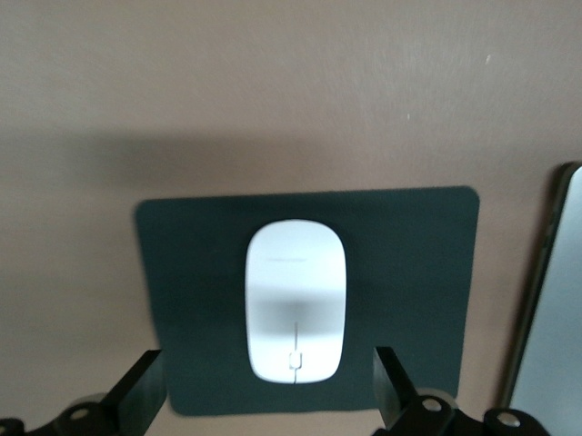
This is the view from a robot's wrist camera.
Would the white mouse make it through a 40 mm-wide passage? Return a boolean. False
Depth reading at the black square mat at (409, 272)? 221 mm.
